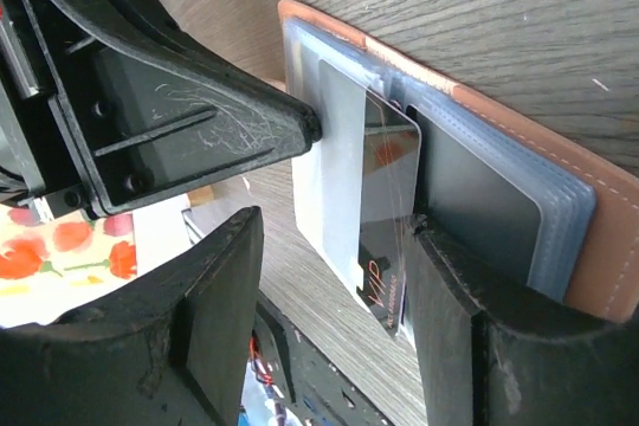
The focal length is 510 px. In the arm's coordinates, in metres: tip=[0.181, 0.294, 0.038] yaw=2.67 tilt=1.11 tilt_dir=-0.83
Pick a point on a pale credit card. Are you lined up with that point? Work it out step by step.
Pale credit card: at (327, 187)
Spot straight below the gripper: (379, 209)
Gap right in the image: about -0.032 m
Gap up in the image: about -0.011 m (as if seen from straight overhead; perspective puts the point's pixel above the landing spot)
Image right, in the arm's axes = (cos(yaw), sin(yaw)) = (cos(2.67), sin(2.67)) = (-0.891, 0.454)
Image up, in the arm's axes = (-sin(yaw), cos(yaw)) = (-0.454, -0.891)
Move = gap right * image right + gap up * image up = -0.032 * (-0.891, 0.454) + (-0.011) * (-0.454, -0.891) = (0.034, -0.005) m
Goal = tip + move = (0.181, 0.294) + (0.034, -0.005) = (0.215, 0.289) m
Length of the move = sqrt(0.034^2 + (-0.005)^2) = 0.034 m
Lined up (within 0.02 m)? 0.034 >= 0.02, so no
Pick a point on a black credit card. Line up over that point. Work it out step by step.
Black credit card: at (381, 270)
Spot straight below the gripper: (379, 209)
Gap right in the image: about 0.003 m
Gap up in the image: about -0.022 m
Image right, in the arm's axes = (cos(yaw), sin(yaw)) = (cos(2.67), sin(2.67)) = (-0.891, 0.454)
Image up, in the arm's axes = (-sin(yaw), cos(yaw)) = (-0.454, -0.891)
Move = gap right * image right + gap up * image up = 0.003 * (-0.891, 0.454) + (-0.022) * (-0.454, -0.891) = (0.007, 0.021) m
Goal = tip + move = (0.181, 0.294) + (0.007, 0.021) = (0.188, 0.315) m
Length of the move = sqrt(0.007^2 + 0.021^2) = 0.022 m
Lined up before the move (within 0.02 m)? 0.022 >= 0.02, so no
